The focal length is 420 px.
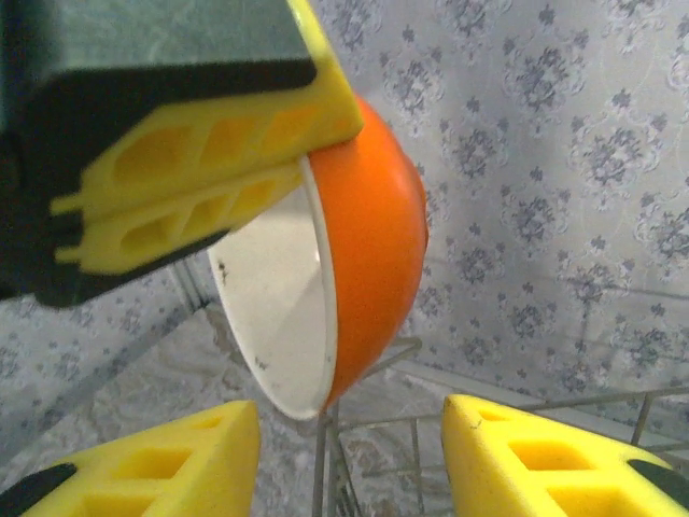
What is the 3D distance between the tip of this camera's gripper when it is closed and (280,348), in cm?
7.7

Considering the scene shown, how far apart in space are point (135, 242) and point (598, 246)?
42.1 cm

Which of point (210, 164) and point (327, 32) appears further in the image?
point (327, 32)

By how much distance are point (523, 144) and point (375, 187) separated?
337 millimetres

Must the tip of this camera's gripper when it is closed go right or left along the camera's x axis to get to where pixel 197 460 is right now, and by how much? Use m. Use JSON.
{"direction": "left", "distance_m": 0.024}

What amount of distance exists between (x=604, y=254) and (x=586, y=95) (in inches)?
5.85

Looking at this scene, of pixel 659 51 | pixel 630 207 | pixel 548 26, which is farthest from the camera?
pixel 630 207

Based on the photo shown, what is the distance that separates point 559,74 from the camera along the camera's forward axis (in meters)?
0.34

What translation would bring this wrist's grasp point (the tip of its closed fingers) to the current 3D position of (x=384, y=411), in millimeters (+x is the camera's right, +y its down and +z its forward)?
(47, 155, 428)

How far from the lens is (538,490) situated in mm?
56

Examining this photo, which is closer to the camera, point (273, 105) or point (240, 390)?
point (273, 105)

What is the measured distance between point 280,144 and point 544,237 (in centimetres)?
39.9

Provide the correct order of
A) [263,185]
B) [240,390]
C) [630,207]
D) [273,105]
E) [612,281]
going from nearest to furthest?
[273,105] → [263,185] → [630,207] → [612,281] → [240,390]

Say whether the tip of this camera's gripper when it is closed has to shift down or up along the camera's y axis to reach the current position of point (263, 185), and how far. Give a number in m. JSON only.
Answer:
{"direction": "up", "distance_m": 0.050}

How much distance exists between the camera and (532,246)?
16.73 inches

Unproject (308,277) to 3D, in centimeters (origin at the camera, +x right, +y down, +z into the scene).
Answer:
(-1.6, 0.8, 17.7)

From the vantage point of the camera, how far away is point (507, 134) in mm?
381

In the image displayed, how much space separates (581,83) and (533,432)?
1.138ft

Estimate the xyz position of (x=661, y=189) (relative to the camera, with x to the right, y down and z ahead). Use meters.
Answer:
(0.259, -0.057, 0.341)

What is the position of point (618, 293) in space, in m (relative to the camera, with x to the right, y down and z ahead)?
(0.264, 0.033, 0.403)

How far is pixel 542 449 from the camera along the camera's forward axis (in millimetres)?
71

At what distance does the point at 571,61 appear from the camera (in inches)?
12.92

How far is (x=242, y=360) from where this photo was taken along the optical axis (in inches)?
25.35

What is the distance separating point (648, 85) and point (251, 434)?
0.37m

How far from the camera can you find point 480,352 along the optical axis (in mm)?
534

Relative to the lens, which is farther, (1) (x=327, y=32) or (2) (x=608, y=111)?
(1) (x=327, y=32)

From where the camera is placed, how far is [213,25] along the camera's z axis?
1.90 inches
